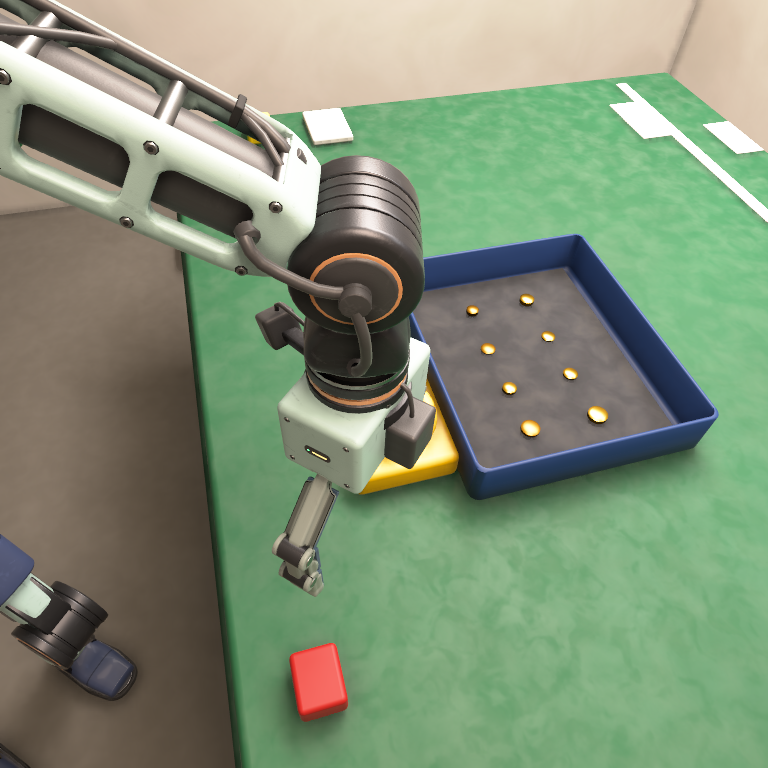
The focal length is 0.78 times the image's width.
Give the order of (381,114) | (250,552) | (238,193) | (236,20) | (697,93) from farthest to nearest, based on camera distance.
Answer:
(697,93) → (236,20) → (381,114) → (250,552) → (238,193)

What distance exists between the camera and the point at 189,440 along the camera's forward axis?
1.69 metres

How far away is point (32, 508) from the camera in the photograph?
1.54 meters

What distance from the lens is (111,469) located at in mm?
1620

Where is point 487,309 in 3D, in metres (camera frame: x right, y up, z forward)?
(0.170, 0.122, 0.996)

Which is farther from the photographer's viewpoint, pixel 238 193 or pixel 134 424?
pixel 134 424

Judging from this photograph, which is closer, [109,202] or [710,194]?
[109,202]

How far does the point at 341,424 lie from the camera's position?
0.35 m

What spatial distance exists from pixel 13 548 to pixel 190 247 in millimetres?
759

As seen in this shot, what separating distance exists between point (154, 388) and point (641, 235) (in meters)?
1.37

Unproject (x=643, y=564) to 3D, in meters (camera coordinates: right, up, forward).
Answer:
(0.314, -0.219, 0.734)

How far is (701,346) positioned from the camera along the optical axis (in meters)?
0.97

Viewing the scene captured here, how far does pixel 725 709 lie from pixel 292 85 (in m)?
2.26

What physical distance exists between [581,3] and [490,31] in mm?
365

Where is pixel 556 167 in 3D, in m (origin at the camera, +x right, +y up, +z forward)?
(0.367, 0.460, 1.289)

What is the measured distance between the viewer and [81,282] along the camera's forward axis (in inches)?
81.87

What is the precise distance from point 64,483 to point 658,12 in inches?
106.89

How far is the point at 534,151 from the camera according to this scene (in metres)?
1.33

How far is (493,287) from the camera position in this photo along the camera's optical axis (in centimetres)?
103.0

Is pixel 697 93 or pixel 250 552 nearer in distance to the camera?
pixel 250 552

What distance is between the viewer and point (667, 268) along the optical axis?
1.09 m

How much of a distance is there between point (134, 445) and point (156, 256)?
816 mm

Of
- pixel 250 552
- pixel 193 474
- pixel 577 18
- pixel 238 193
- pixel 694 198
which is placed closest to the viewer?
pixel 238 193
